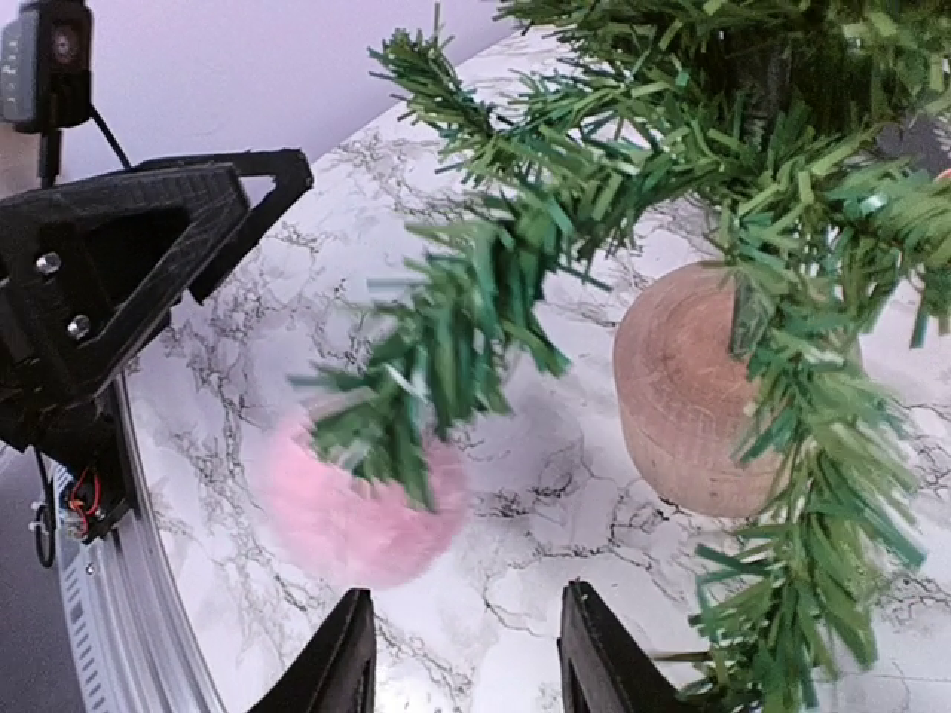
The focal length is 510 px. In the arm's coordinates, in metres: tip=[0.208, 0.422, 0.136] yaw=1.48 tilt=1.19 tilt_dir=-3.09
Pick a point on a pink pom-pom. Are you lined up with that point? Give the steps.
Pink pom-pom: at (351, 534)
Where the gripper would land, going straight down: (567, 664)
Error right in the picture ≈ -0.106 m
Error up in the picture ≈ 0.074 m
Picture right, in the arm's axes = (cos(yaw), sin(yaw)) = (cos(1.48), sin(1.48)) = (0.091, 0.996)
Picture up, in the arm's axes = (-sin(yaw), cos(yaw)) = (-0.996, 0.091)
Move = error right × picture right + error up × picture up = -0.106 × (0.091, 0.996) + 0.074 × (-0.996, 0.091) = (-0.083, -0.099) m
New position = tip + move = (0.208, 0.422) + (-0.083, -0.099) = (0.125, 0.323) m
Length of the move = √((-0.083)² + (-0.099)²) = 0.129 m
Lined up (within 0.02 m)? 0.129 ≥ 0.02, so no
